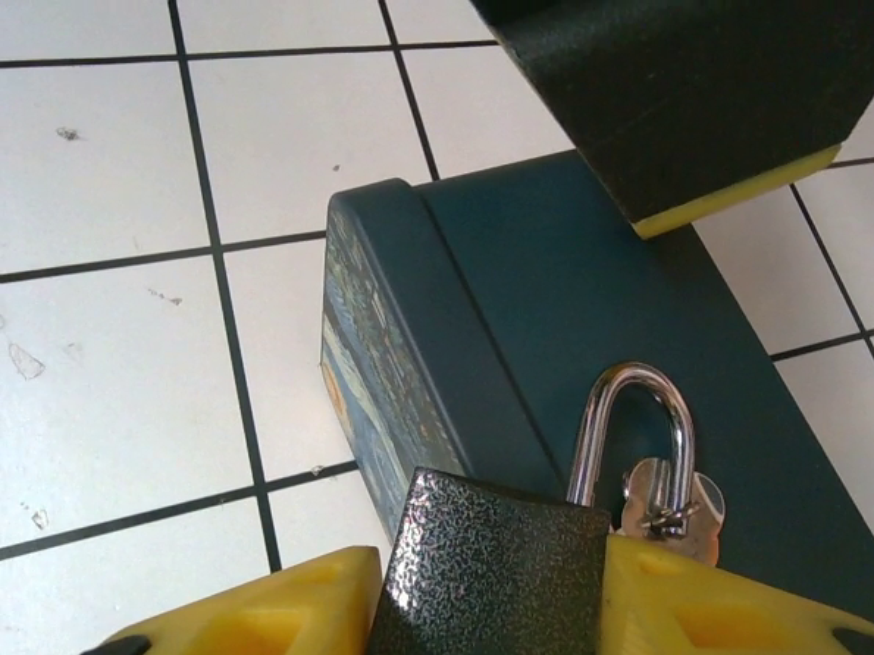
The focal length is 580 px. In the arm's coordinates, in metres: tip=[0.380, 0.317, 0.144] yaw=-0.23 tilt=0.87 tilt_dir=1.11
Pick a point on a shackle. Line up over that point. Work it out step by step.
Shackle: at (632, 398)
Going straight down, the gripper lands at: (482, 572)
Error right in the picture ≈ 0.032 m
Error up in the picture ≈ 0.032 m
Picture right, in the arm's axes = (cos(yaw), sin(yaw)) = (cos(-0.23), sin(-0.23)) = (0.974, -0.228)
Picture up, in the arm's axes = (-sin(yaw), cos(yaw)) = (0.228, 0.974)
Move = error right * picture right + error up * picture up = 0.032 * (0.974, -0.228) + 0.032 * (0.228, 0.974) = (0.038, 0.024) m
New position = tip + move = (0.380, 0.317) + (0.038, 0.024) = (0.418, 0.341) m
Distance to move = sqrt(0.038^2 + 0.024^2) = 0.045 m
Lined up already (within 0.02 m)? 0.045 >= 0.02, so no
